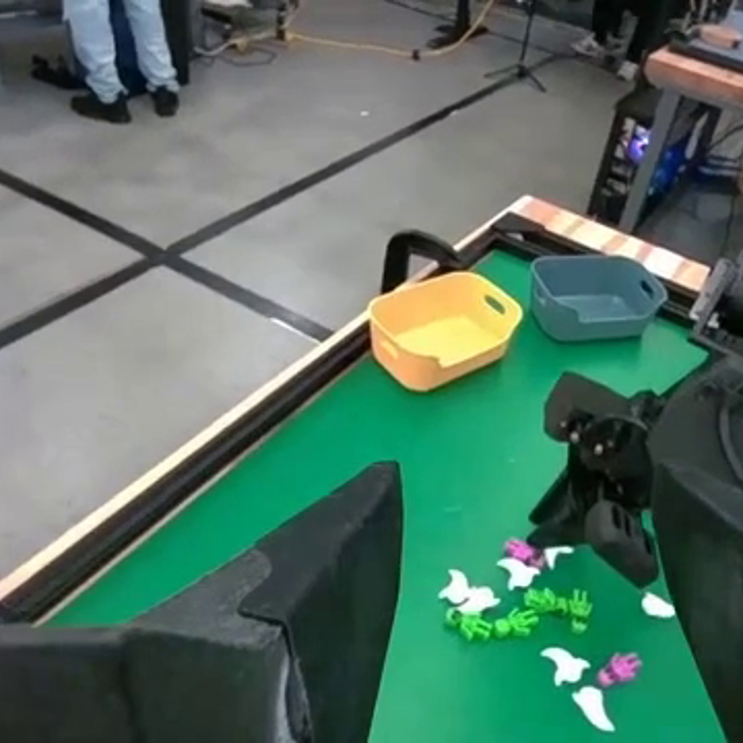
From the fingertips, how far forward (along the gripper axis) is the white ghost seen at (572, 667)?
29.8cm.
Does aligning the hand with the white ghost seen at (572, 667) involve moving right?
Yes.
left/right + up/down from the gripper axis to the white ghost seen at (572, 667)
Right: 6.8cm, down: 31.7cm.
